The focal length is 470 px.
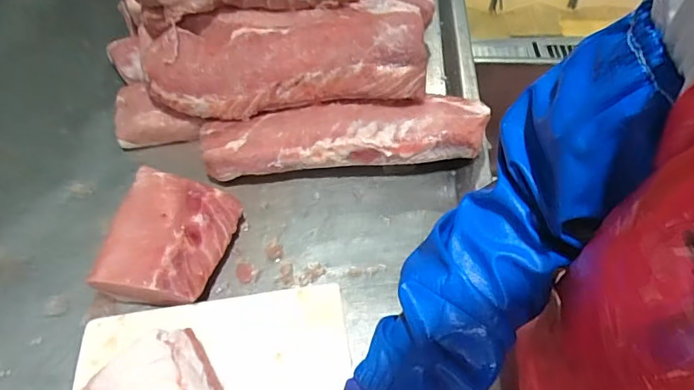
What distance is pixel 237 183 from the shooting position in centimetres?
70.2

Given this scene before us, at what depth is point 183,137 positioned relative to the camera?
2.459 ft

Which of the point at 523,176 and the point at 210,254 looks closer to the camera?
the point at 523,176

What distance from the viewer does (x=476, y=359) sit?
1.099 ft

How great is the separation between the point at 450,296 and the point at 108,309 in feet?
1.464

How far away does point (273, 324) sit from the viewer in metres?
0.553

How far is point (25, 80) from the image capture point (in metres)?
0.829

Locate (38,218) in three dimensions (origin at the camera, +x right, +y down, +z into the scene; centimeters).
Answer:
(-43.8, 3.3, 67.2)

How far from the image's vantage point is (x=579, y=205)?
29.3 centimetres

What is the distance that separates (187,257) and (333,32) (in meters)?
0.370

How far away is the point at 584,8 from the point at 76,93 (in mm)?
2176

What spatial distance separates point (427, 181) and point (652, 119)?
0.455 metres

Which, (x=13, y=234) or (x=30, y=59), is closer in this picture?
(x=13, y=234)

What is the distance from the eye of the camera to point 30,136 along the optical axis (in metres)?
0.760

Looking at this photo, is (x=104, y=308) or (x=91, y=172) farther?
(x=91, y=172)

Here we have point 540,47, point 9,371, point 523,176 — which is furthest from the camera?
point 540,47

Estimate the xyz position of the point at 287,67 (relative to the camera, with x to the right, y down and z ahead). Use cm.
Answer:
(-8.7, -18.5, 68.6)

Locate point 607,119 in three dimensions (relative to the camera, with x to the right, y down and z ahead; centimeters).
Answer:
(14.5, -4.2, 26.4)

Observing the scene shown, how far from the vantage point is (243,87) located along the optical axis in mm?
693

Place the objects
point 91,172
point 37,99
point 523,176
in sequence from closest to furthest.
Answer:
1. point 523,176
2. point 91,172
3. point 37,99

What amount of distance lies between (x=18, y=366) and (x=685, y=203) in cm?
66.1

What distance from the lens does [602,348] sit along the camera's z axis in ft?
0.831

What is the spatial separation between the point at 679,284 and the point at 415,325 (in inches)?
7.34
